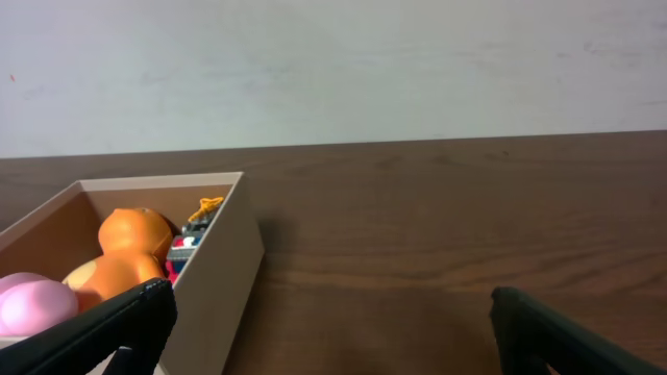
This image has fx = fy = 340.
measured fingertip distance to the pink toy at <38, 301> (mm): 233
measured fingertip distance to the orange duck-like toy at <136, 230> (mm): 292
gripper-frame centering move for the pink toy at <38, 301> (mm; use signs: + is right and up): [-193, -90]
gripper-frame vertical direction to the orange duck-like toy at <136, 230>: down
